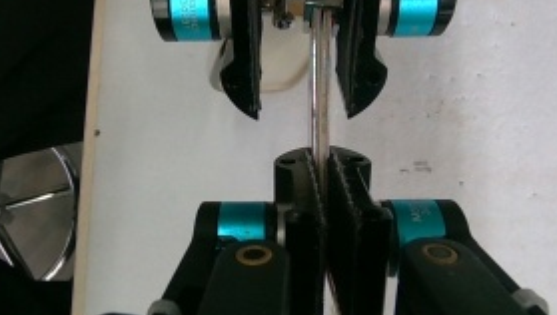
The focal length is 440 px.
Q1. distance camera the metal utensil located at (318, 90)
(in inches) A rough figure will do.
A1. It's about 4 in away.

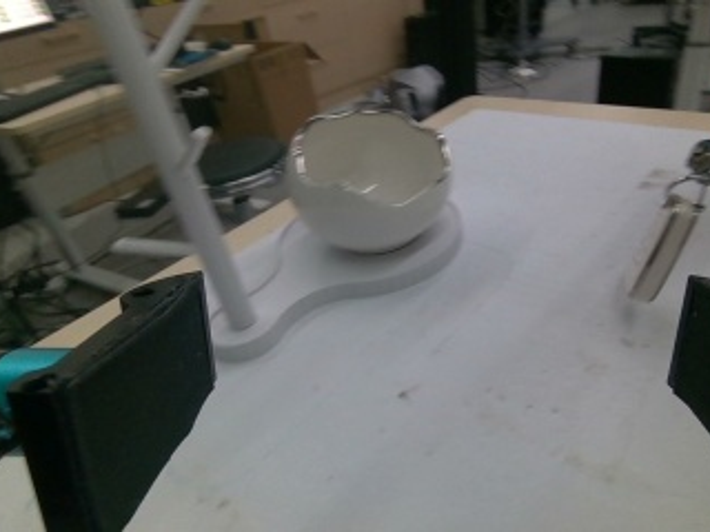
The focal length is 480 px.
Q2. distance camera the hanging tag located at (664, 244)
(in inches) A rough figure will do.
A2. It's about 11 in away.

